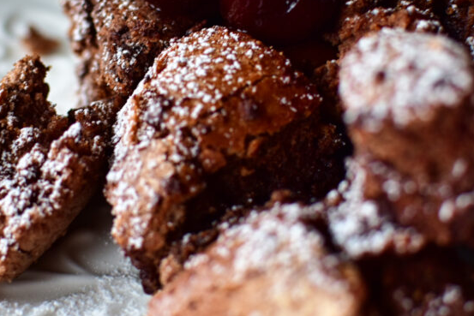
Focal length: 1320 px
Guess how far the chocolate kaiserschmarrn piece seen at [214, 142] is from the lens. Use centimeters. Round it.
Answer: 23 centimeters
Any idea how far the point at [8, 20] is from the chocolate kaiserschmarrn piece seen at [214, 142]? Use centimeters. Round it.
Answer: 11 centimeters
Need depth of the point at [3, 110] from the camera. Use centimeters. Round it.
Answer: 25 centimeters
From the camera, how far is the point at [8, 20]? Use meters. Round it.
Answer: 0.32 meters
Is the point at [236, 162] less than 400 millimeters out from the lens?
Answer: yes
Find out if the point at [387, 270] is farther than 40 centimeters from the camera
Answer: no
